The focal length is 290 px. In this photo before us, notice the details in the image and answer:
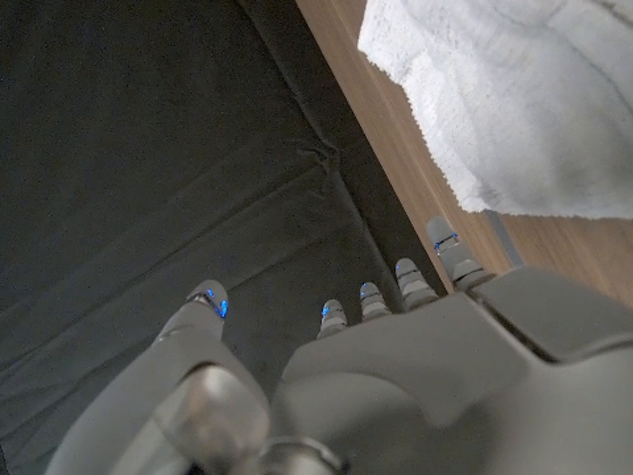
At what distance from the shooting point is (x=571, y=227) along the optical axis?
17.7 cm

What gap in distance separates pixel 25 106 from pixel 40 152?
10.2cm

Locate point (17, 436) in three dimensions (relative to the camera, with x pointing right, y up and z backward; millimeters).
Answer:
(-518, -318, -529)

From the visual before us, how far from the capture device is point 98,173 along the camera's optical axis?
1.870 ft

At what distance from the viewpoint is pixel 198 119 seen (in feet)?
1.801

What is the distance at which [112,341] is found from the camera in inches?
20.58

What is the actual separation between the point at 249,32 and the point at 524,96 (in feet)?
1.768

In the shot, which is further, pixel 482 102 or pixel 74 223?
pixel 74 223

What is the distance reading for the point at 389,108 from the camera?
34.5cm

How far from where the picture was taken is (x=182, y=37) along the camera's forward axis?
575 millimetres

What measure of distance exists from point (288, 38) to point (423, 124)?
1.278 ft

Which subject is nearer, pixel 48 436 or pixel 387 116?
pixel 387 116

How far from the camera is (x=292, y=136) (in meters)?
0.520

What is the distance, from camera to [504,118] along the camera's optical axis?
0.170 m

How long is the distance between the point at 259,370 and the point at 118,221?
13.98 inches

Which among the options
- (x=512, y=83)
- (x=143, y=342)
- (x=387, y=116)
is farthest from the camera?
(x=143, y=342)

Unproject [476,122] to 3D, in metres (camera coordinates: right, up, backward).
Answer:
(0.109, 0.072, -0.195)

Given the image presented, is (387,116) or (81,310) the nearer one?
(387,116)

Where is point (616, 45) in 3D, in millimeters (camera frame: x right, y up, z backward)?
(108, 63, -102)

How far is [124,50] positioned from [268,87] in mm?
304

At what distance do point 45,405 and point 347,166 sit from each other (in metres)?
0.648

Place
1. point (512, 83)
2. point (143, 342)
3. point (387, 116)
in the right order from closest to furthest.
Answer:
point (512, 83)
point (387, 116)
point (143, 342)

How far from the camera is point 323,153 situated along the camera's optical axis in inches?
20.09
